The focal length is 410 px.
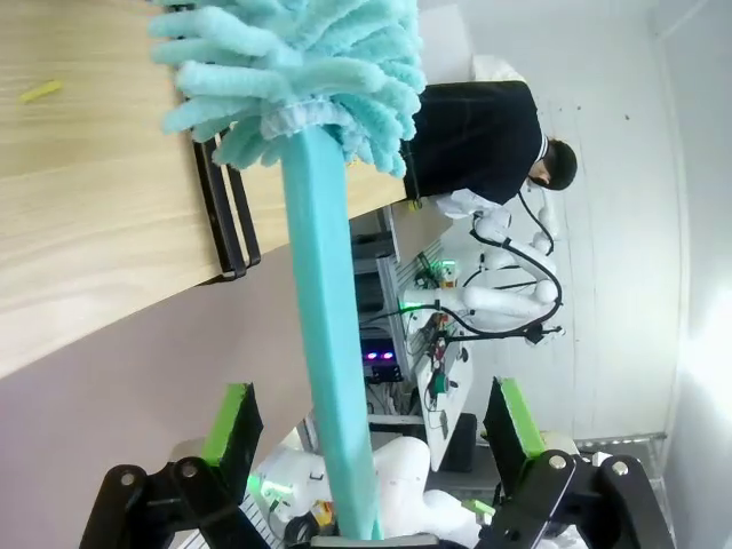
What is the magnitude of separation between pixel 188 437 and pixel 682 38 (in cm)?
322.0

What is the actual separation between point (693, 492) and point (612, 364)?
137.8cm

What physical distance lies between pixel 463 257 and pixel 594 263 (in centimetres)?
114.9

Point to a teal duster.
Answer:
(300, 69)

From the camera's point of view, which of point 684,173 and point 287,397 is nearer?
point 287,397

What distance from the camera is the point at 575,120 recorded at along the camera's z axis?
273.1cm

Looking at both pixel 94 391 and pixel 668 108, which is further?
pixel 668 108

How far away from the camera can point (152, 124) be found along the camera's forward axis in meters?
0.21

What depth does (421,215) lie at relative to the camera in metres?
2.16

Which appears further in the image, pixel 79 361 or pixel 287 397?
pixel 287 397

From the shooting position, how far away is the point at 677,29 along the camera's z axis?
5.947 feet

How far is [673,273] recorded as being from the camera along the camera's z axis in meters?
2.71

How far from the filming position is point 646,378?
3.04 m

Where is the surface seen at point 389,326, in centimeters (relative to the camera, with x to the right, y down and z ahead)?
(10.3, 21.4, 195.2)

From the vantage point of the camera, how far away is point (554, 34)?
255.3 cm

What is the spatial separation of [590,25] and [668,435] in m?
3.61

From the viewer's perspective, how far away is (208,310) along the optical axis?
68.2 cm

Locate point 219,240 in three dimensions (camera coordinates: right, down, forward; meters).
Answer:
(-0.095, -0.026, 0.254)
